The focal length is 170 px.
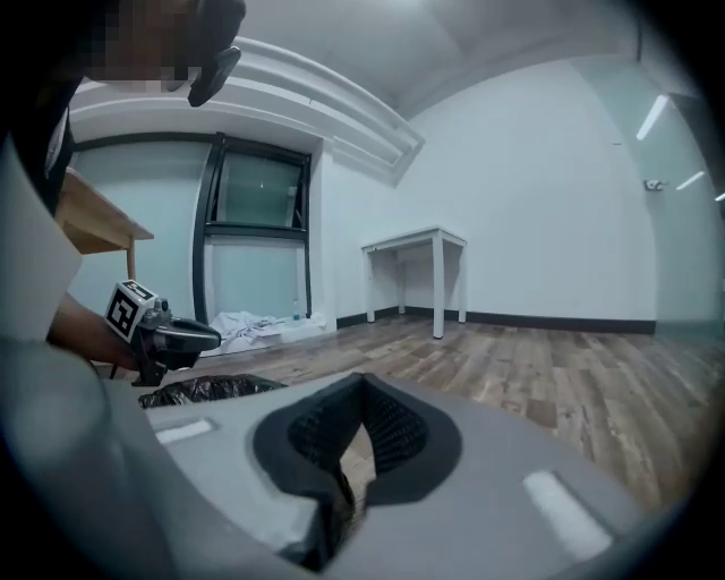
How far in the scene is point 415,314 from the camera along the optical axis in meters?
1.964

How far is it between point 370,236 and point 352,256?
354 mm

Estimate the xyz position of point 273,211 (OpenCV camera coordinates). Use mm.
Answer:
(-945, -823, 1579)

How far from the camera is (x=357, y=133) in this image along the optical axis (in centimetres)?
151.2

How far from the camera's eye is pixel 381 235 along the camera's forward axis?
190.0 centimetres

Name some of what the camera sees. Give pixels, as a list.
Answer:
- basket (209, 390)

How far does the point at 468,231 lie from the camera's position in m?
1.436

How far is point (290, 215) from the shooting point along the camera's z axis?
5.589 feet

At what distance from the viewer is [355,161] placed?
1670mm

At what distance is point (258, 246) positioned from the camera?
137.1 centimetres

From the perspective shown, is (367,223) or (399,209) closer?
(367,223)

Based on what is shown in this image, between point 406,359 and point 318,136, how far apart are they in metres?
2.040

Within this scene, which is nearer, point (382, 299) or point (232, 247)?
point (232, 247)

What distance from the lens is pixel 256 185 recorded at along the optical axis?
1.408 metres

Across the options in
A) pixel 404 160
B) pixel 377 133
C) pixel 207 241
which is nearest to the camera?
pixel 207 241

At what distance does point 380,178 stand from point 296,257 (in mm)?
1429

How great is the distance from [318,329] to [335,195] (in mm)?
1252

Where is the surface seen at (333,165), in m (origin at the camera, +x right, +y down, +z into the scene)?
(-0.303, -1.250, 1.490)
